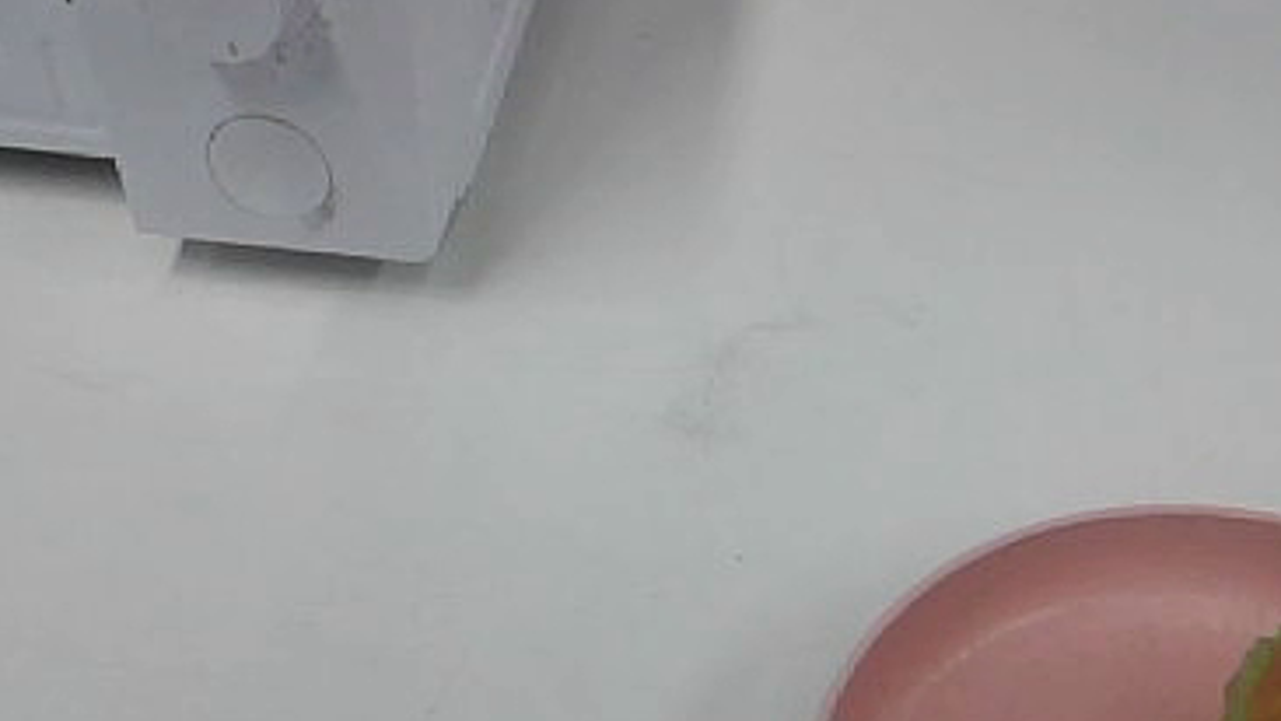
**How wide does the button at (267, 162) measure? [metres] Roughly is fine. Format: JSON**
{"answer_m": 0.03}

